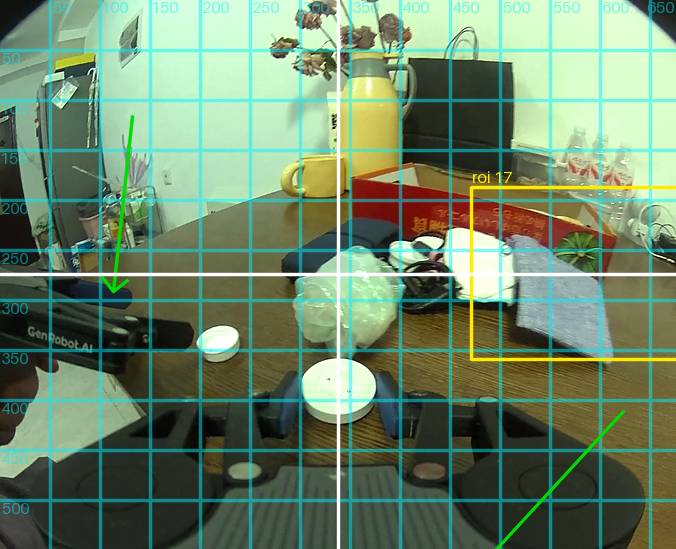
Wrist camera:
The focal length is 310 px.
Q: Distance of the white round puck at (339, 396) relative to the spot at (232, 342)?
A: About 9.7 cm.
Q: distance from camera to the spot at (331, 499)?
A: About 4.8 cm.
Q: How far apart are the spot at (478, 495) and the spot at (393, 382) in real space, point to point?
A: About 7.7 cm.
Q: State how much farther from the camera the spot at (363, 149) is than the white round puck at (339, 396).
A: About 42.8 cm.
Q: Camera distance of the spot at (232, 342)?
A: About 20.5 cm.
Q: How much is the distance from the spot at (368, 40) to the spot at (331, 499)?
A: About 76.2 cm.
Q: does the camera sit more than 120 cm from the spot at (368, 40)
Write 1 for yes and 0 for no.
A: 0
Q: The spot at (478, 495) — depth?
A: About 4.6 cm.
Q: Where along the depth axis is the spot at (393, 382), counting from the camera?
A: About 12.2 cm.
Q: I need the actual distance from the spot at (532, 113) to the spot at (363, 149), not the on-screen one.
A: About 44.2 cm.
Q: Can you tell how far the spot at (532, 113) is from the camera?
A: About 54.0 cm.
